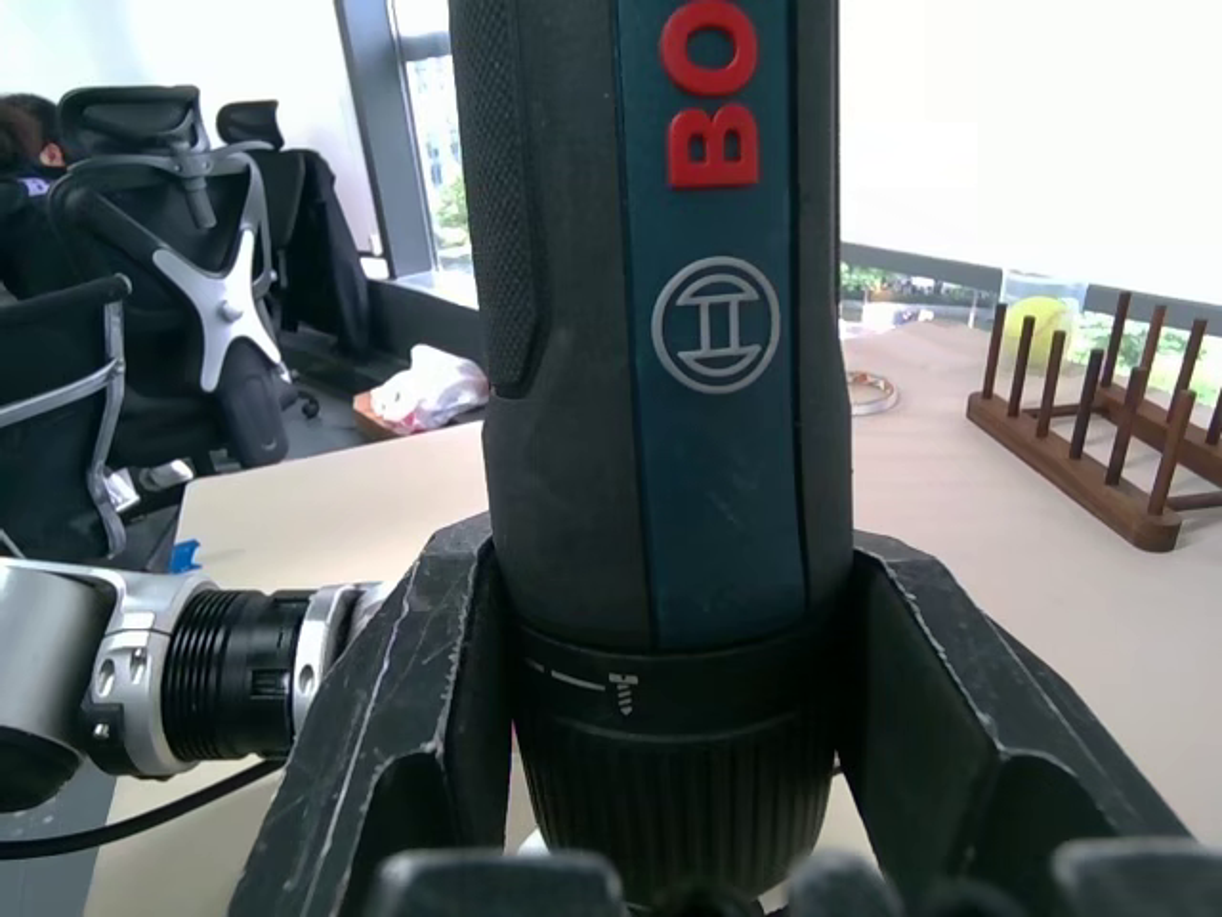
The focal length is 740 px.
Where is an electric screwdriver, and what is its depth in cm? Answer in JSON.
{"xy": [652, 138], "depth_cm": 6.1}
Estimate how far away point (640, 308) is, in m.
0.063
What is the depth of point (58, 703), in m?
0.227
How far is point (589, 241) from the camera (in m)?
0.063
